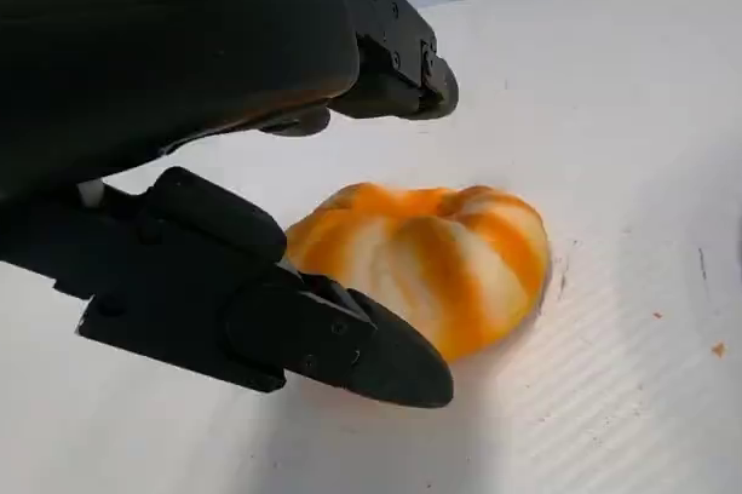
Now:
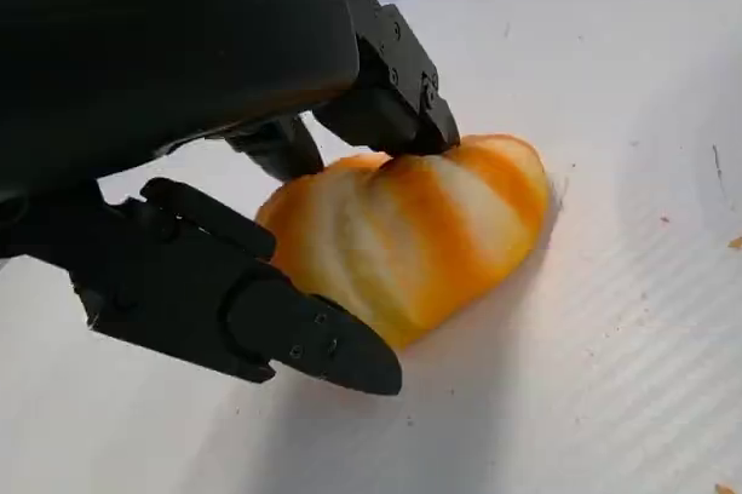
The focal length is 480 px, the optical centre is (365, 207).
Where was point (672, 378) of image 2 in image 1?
[661, 473]
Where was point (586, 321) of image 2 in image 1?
[585, 406]
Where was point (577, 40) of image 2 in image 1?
[576, 104]
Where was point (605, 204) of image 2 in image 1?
[603, 288]
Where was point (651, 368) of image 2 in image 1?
[644, 461]
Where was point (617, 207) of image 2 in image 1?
[614, 294]
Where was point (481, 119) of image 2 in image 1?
[483, 171]
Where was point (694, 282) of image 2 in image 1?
[681, 382]
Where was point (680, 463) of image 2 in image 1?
out of view
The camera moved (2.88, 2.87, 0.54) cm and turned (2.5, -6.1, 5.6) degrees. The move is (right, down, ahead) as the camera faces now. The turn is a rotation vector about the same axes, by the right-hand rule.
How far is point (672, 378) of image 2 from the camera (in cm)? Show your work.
In image 1: (661, 473)
Lens distortion: small
Without the rotation = (661, 473) rotated by (-2.5, 6.1, -5.6) degrees = (775, 488)
Shift in y = 488 - 378 = 110 px
Pixels from centre = 488 - 207 = 281 px
Depth = (focal length · move down - pixels from centre · move ahead) / shift = (480 · 2.87 - 281 · 0.54) / 110 = (1377.6 - 151.74) / 110 = 1225.86 / 110 = 11.1 cm
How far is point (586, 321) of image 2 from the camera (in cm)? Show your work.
In image 1: (585, 406)
Lens distortion: small
Without the rotation = (585, 406) rotated by (-2.5, 6.1, -5.6) degrees = (677, 417)
Shift in y = 417 - 321 = 96 px
Pixels from centre = 417 - 207 = 210 px
Depth = (focal length · move down - pixels from centre · move ahead) / shift = (480 · 2.87 - 210 · 0.54) / 96 = (1377.6 - 113.4) / 96 = 1264.2 / 96 = 13.2 cm
